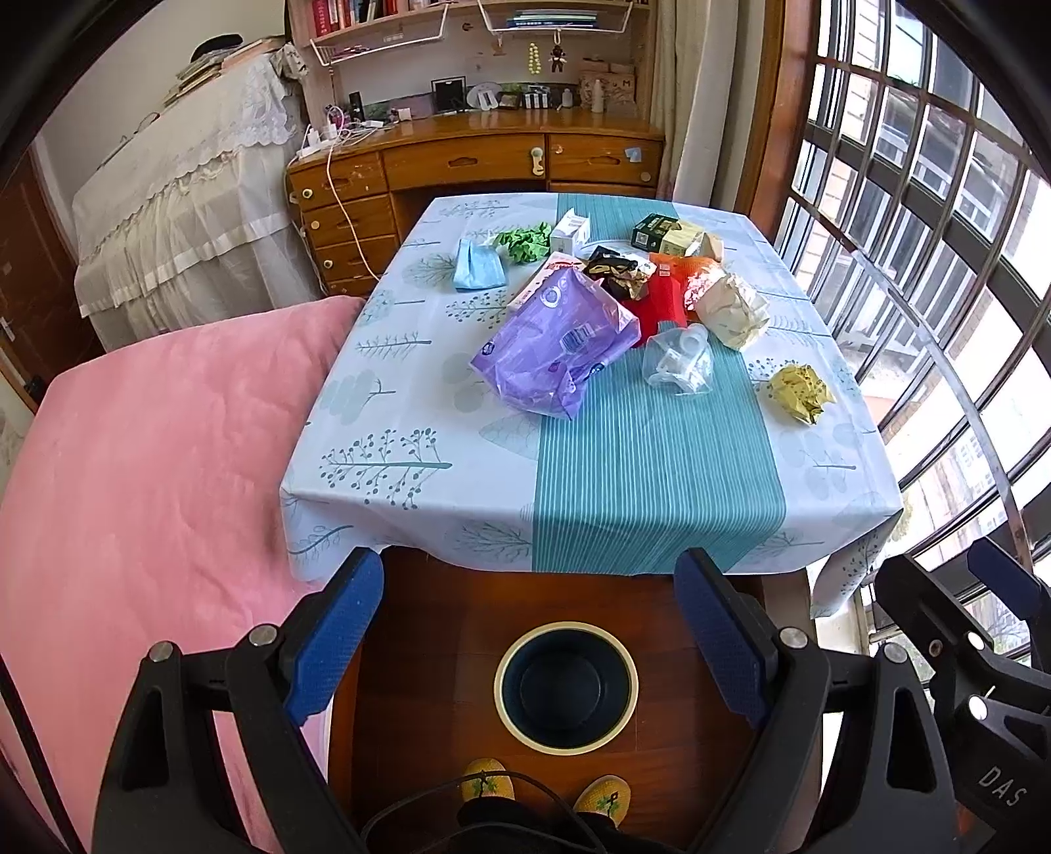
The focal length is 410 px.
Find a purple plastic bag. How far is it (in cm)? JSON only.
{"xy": [556, 348], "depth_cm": 36.5}
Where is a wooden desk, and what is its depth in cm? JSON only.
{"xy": [473, 157], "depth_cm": 95.6}
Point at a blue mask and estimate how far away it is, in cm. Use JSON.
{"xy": [477, 266], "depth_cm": 49.0}
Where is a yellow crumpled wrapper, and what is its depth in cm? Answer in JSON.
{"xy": [799, 391], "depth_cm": 34.2}
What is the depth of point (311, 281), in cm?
132.0
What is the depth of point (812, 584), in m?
0.575
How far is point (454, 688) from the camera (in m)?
0.786
